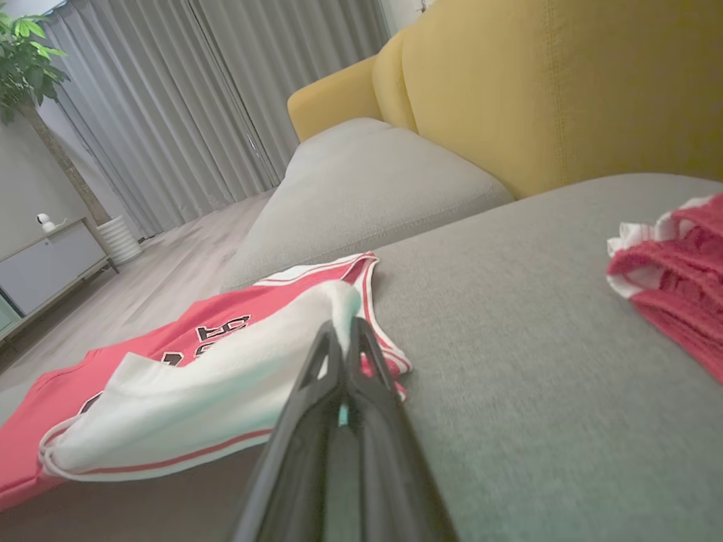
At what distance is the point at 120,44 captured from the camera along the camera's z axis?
9.994 ft

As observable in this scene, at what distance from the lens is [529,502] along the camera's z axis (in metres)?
0.15

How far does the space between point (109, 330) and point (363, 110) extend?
6.773 feet

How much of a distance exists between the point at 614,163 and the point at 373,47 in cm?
320.2

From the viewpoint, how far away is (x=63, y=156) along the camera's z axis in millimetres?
2825

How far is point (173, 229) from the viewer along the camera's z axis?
3.67 meters

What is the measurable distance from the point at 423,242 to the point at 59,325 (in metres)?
2.59

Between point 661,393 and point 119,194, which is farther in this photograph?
point 119,194

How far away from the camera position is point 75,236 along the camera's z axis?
2501mm

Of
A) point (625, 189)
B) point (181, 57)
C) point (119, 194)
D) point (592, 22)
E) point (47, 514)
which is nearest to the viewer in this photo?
point (47, 514)

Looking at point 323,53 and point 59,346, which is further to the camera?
point 323,53

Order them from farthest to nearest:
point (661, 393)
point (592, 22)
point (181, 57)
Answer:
point (181, 57), point (592, 22), point (661, 393)

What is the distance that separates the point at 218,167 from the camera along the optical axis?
3.53m

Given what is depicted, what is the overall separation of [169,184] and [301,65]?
65.12 inches

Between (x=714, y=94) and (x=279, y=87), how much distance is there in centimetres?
331.1

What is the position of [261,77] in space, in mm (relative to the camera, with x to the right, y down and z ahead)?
(-857, -1650, 3251)

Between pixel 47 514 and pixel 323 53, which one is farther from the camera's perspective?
pixel 323 53

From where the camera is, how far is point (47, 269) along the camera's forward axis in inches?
86.02

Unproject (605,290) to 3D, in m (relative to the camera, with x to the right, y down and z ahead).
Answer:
(0.161, 0.013, 0.251)

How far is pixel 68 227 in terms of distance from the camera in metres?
2.46

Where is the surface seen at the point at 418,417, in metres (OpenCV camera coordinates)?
(0.032, 0.083, 0.206)

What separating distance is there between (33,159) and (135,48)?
1.23 meters

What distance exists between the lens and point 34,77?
8.212ft
